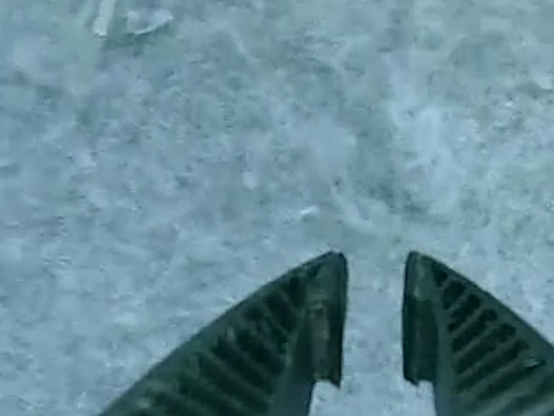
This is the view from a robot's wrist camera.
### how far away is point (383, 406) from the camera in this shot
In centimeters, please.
That's 22 centimeters.

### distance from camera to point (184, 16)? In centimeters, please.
Around 22 centimeters.

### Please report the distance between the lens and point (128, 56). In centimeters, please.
Somewhere near 22 centimeters.

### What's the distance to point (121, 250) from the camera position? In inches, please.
Roughly 9 inches from the viewpoint.

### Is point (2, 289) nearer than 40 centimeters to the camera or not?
Yes

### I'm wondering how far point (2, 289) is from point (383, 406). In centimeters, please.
The distance is about 11 centimeters.

